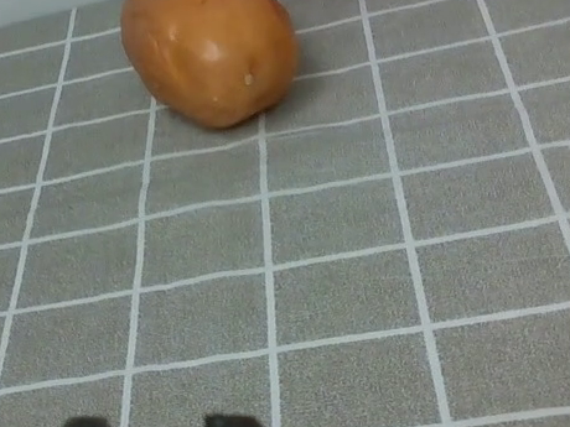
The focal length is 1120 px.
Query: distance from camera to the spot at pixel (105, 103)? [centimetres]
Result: 48.1
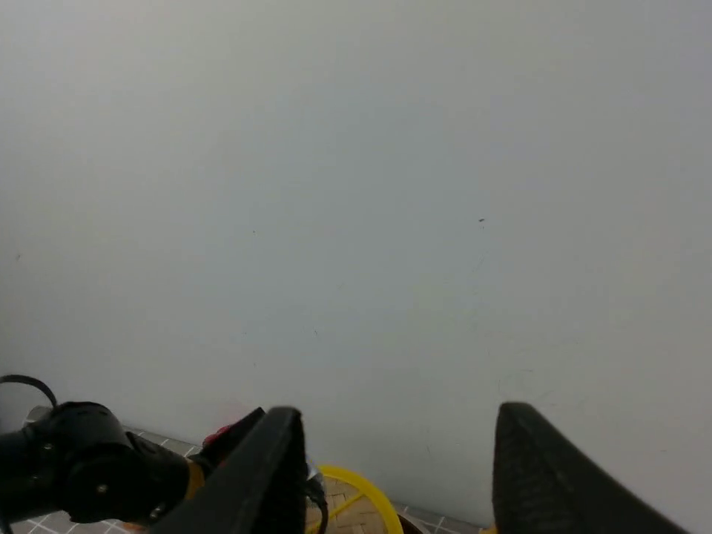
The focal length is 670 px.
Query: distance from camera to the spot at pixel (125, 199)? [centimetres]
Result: 81.7
